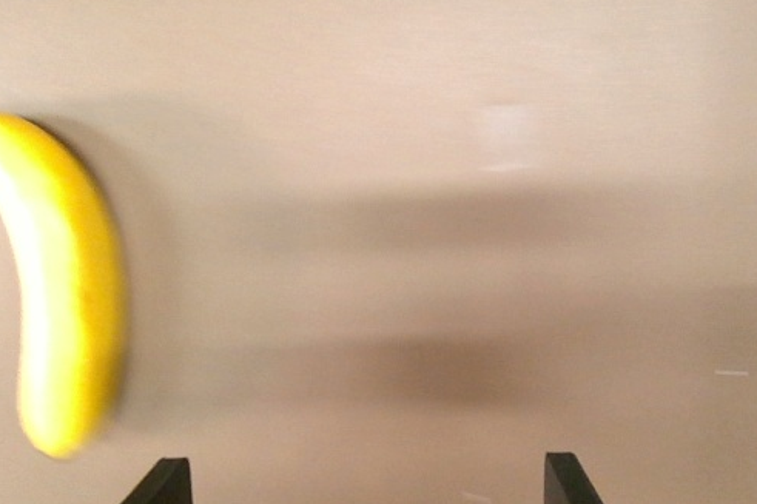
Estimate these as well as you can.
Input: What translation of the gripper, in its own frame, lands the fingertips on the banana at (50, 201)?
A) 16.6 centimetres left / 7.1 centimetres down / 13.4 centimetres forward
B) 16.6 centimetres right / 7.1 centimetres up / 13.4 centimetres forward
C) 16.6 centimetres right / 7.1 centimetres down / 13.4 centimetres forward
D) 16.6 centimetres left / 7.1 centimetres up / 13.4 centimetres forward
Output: D)
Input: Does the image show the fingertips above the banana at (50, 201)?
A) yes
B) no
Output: B)
